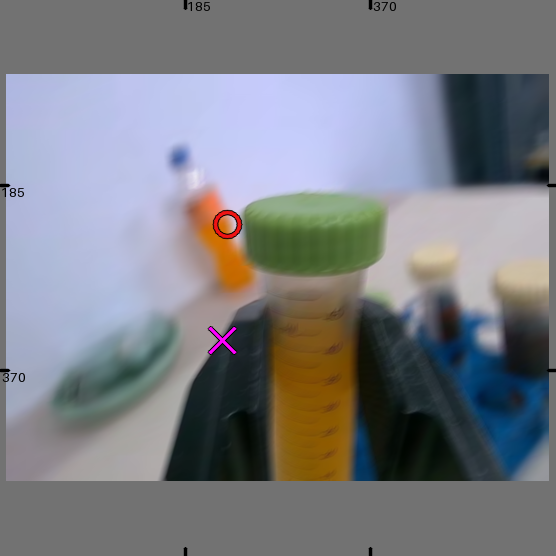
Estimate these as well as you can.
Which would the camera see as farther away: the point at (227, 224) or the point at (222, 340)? point at (227, 224)
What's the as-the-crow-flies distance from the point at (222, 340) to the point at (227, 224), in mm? 475
